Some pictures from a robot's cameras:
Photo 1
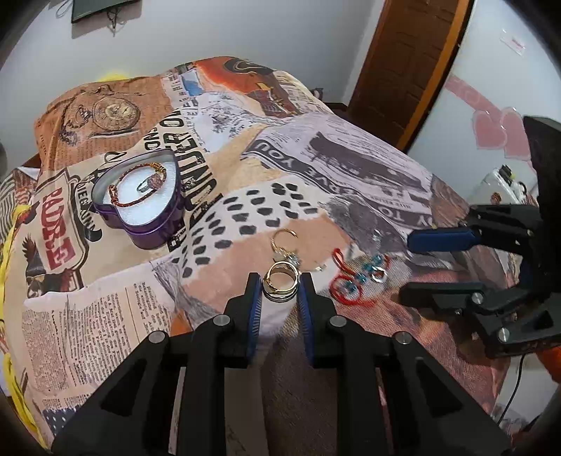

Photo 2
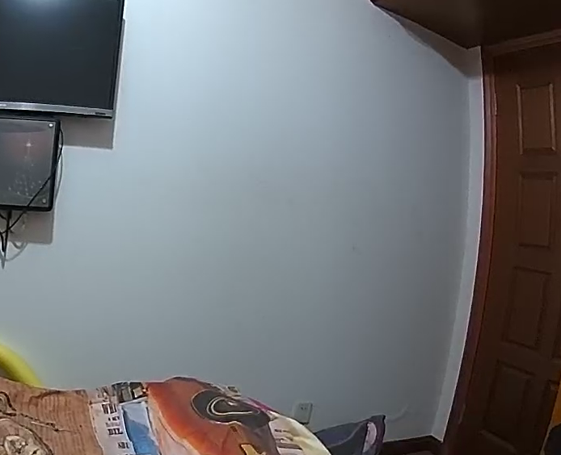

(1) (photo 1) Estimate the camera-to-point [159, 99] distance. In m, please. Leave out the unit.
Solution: 0.441
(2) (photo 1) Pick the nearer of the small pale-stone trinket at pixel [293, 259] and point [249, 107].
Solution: small pale-stone trinket at pixel [293, 259]
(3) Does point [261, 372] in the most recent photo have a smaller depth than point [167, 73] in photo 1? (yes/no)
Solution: No.
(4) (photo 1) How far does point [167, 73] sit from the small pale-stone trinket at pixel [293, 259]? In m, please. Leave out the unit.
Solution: 0.771
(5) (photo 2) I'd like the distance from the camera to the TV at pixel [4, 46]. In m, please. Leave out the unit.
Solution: 1.299
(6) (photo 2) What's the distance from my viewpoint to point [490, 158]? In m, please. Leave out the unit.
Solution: 2.265
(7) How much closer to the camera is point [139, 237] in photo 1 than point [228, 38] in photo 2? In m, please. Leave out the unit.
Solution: 1.592
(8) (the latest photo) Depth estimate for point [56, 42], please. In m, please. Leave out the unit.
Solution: 1.380
